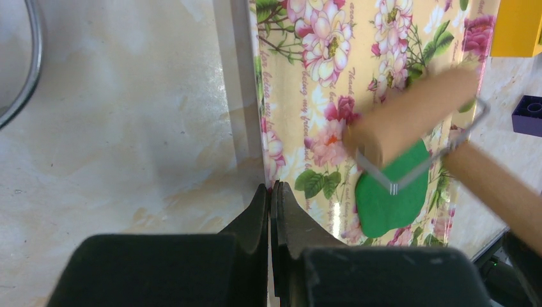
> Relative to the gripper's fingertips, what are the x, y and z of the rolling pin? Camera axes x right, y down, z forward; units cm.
(5.9, -3.0, 0.2)
